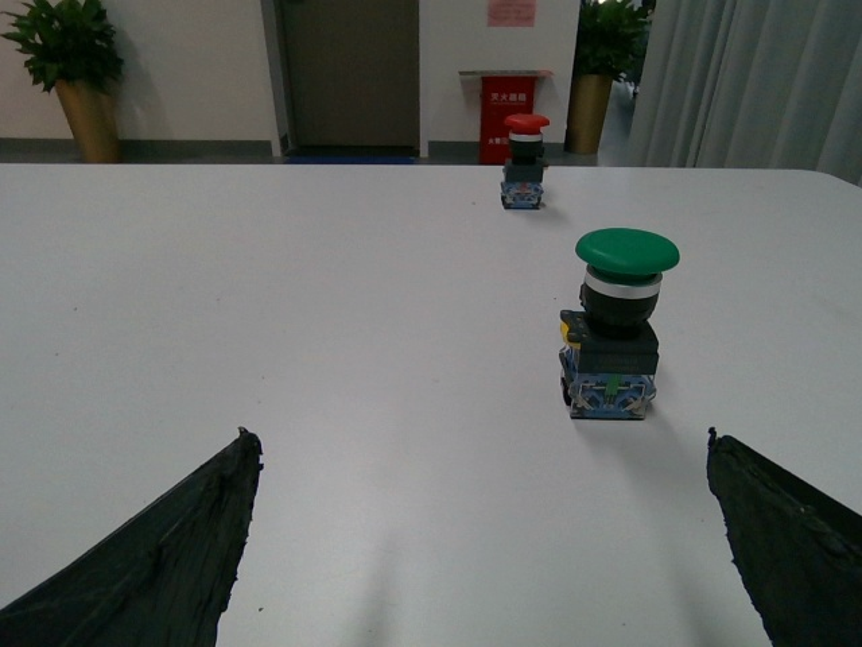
Relative to my fingertips, how far to the side is the green button at [626, 255]? Roughly is fine. right 6 cm
I'm aiming for the red-topped button at [525, 124]: left or right from here? right
The green button at [626, 255] — how far ahead of the fingertips along the approach axis? Roughly is fine. 11 cm
Depth estimate for the red-topped button at [525, 124], please. Roughly is fine. 45 cm
